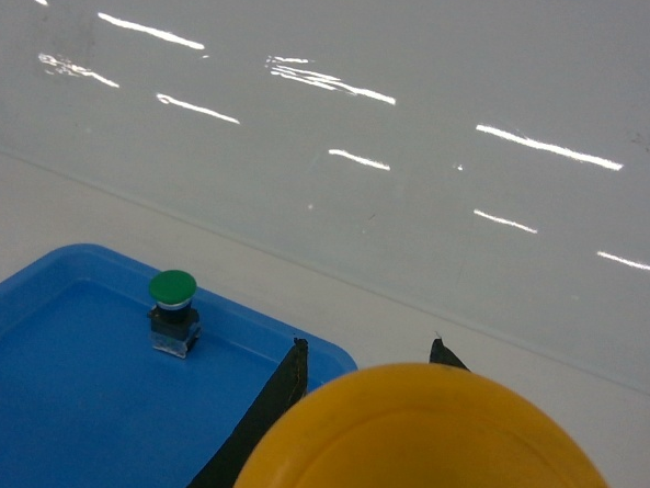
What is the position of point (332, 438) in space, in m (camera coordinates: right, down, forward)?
(0.001, 0.029, 0.063)

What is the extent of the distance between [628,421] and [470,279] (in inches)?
8.17

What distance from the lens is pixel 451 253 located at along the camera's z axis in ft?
1.63

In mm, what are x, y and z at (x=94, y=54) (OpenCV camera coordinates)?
(-296, -244, 567)

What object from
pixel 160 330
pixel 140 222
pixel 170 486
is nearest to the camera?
pixel 170 486

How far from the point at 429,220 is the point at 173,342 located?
29.9 cm

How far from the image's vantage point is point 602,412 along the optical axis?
0.43 m

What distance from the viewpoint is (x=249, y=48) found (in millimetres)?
510

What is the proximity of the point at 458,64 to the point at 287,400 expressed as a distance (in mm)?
459

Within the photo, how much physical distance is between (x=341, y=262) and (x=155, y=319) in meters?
0.24

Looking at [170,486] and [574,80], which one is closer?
[170,486]

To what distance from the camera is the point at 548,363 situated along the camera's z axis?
0.47 m

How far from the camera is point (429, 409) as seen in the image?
0.07 metres

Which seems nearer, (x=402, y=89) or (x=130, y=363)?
(x=130, y=363)

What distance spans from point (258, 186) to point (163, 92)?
0.17 meters

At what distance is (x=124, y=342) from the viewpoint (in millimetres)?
389

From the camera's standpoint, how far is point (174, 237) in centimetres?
53.3

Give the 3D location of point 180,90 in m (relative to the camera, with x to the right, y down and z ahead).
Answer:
(-0.179, -0.189, 0.544)

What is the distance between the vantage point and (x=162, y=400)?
0.35 metres

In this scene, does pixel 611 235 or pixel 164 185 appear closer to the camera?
pixel 611 235

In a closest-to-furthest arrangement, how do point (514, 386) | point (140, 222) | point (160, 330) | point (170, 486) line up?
point (170, 486) < point (160, 330) < point (514, 386) < point (140, 222)

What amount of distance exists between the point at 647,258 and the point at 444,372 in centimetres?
50.1

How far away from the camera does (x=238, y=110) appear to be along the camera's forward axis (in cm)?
52.9
